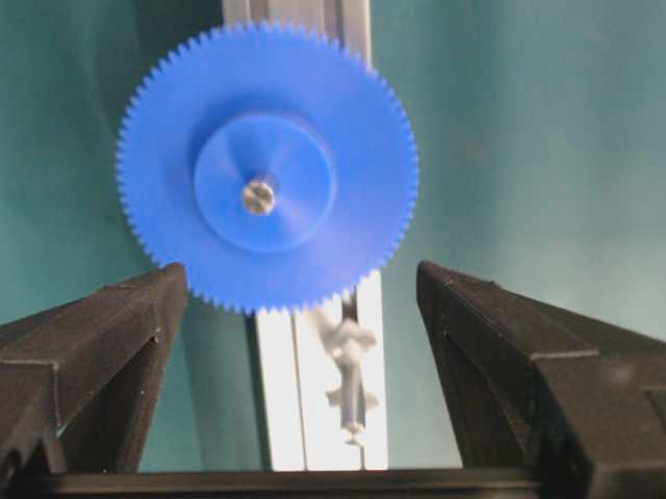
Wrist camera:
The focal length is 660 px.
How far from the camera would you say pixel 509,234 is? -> I'd say 12.3 inches.
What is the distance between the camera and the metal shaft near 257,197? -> About 9.3 inches from the camera.
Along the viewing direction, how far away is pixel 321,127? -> Roughly 9.9 inches from the viewpoint.
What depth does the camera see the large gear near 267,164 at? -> About 9.8 inches.
